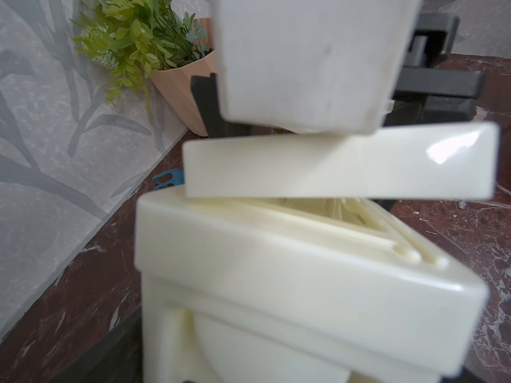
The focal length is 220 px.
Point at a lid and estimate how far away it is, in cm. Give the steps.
Location: (340, 161)
Edges: (183, 161), (497, 161)
Size in the image = 497 - 183 = 314 px
Actual size ≈ 7.6 cm
Distance = focal length · actual size / size in the image = 220 · 7.6 / 314 = 5.3 cm
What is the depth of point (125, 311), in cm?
37.0
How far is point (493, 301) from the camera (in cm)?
28.7
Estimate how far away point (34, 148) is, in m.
0.38
